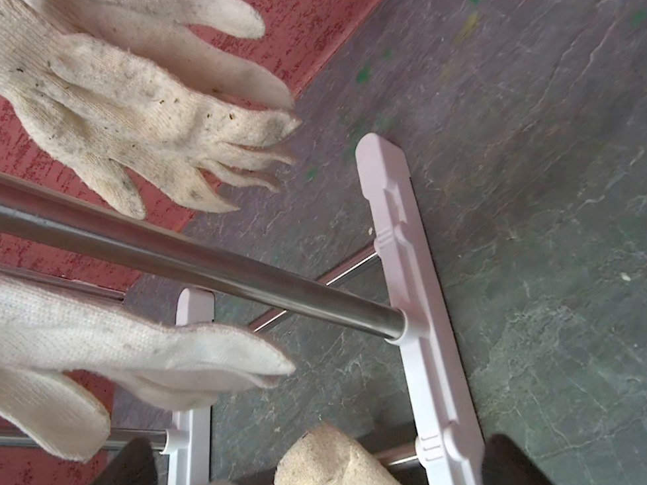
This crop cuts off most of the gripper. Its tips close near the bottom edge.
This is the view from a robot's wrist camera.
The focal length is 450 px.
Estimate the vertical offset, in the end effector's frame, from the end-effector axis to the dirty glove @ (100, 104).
2.0 cm up
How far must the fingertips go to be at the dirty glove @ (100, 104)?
~24.7 cm
